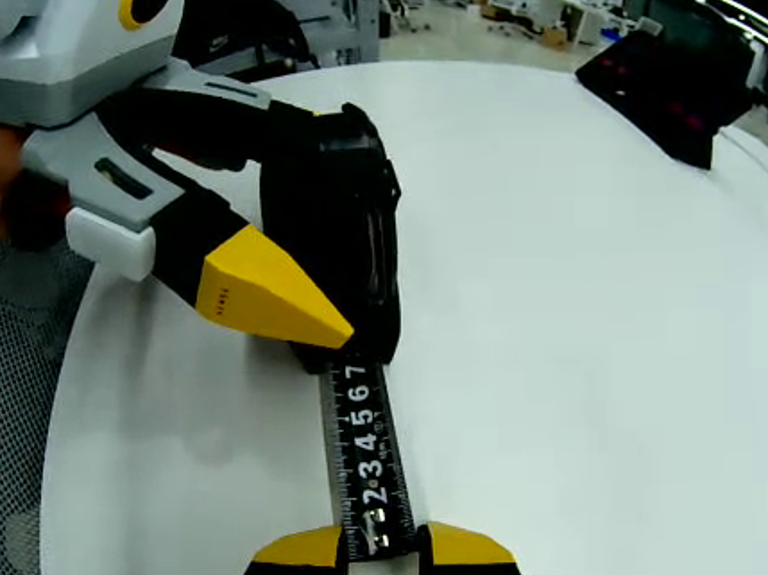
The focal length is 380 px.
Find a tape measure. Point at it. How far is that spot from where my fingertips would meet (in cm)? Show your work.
Where the fingertips would meet: at (395, 507), depth: about 12.5 cm
Tape measure: at (366, 468), depth: about 11.6 cm
Ahead = object depth - fingertip depth = 11.6 - 12.5 = -0.9 cm
Right of the fingertips: about -1.0 cm
Down from the fingertips: about -1.9 cm
Distance = sqrt(ahead^2 + right^2 + down^2) = sqrt((-0.9)^2 + (-1.0)^2 + (-1.9)^2) = 2.3 cm
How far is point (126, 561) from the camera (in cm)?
11.6
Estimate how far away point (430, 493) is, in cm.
13.6
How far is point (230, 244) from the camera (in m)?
0.109
